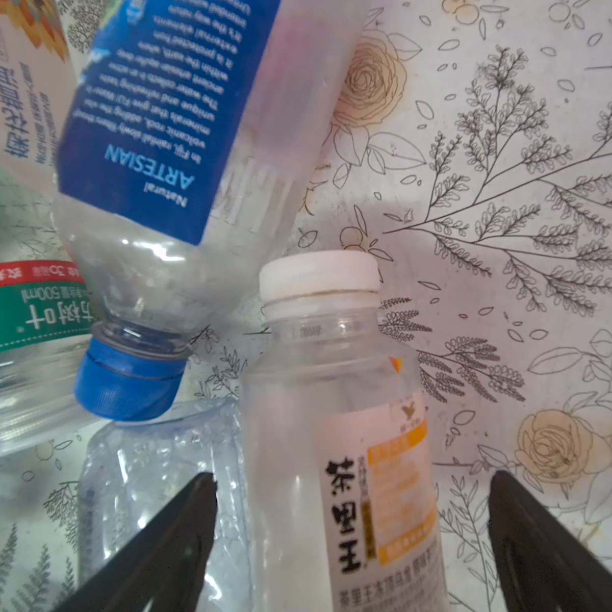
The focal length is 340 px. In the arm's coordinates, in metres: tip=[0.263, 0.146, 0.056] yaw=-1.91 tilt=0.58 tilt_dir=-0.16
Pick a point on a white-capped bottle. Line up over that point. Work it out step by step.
White-capped bottle: pixel (336, 449)
Where the gripper would land: (348, 494)
Offset right in the image ≈ -0.002 m
Offset up in the image ≈ 0.014 m
Image right, in the arm's axes = (cos(yaw), sin(yaw)) = (cos(-1.91), sin(-1.91)) = (-0.333, -0.943)
Image up, in the arm's axes = (-sin(yaw), cos(yaw)) = (0.943, -0.333)
Move = offset right × image right + offset up × image up = -0.002 × (-0.333, -0.943) + 0.014 × (0.943, -0.333) = (0.014, -0.003) m
Target = tip + move = (0.263, 0.146) + (0.014, -0.003) = (0.277, 0.143) m
Length of the move = √(0.014² + (-0.003)²) = 0.014 m
Lined up already (within 0.02 m)? 0.014 < 0.02, so yes
